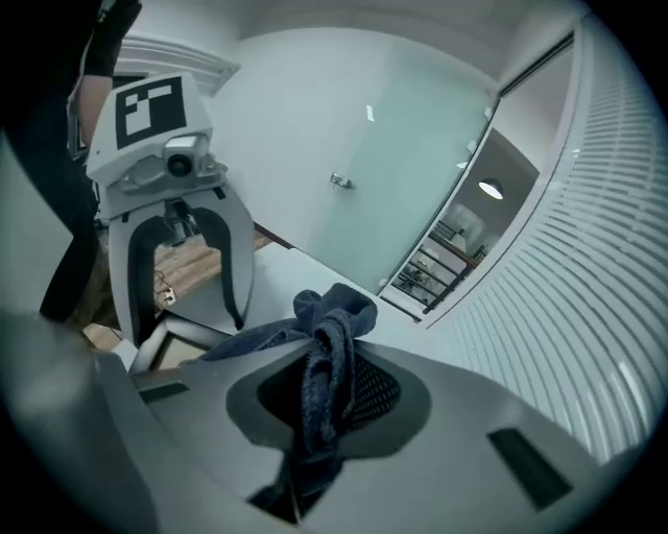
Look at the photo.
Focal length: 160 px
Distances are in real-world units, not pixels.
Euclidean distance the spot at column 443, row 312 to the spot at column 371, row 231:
101.6 cm
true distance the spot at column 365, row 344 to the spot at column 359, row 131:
145.2 cm
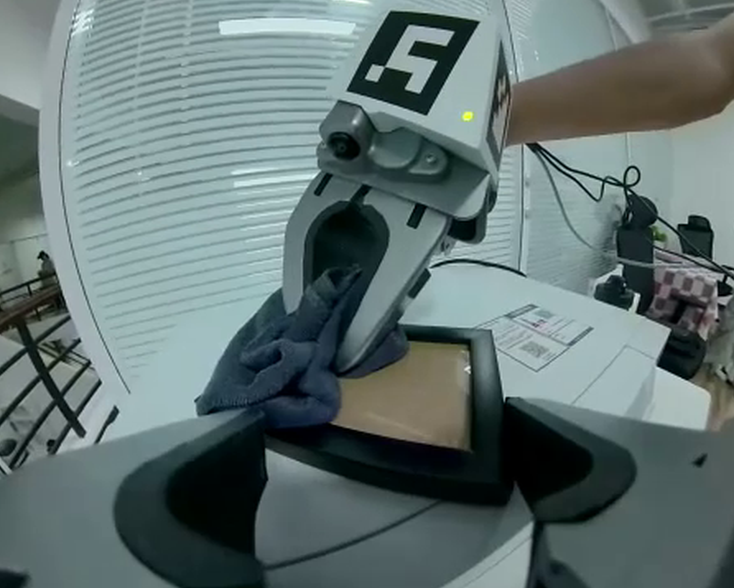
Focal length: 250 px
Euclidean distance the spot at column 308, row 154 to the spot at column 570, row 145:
97.7 cm
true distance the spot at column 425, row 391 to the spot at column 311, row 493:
6.7 cm
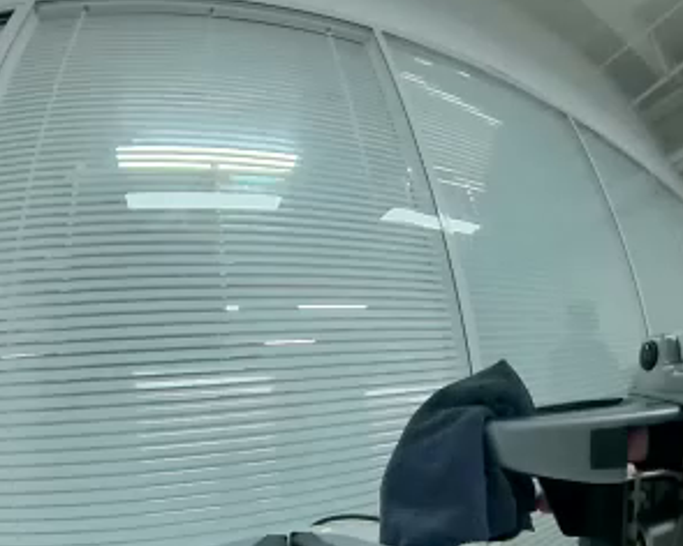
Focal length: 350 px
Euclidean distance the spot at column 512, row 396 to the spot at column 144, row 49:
108.8 cm
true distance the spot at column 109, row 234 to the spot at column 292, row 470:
55.0 cm
